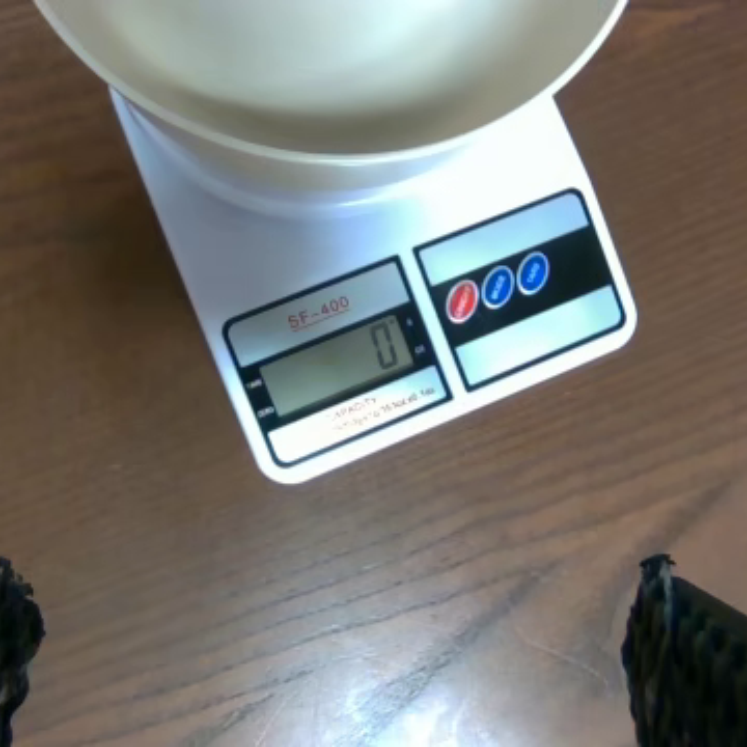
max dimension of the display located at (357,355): 5.1 centimeters
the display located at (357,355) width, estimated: 1.9 centimeters
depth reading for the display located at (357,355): 23.8 centimeters
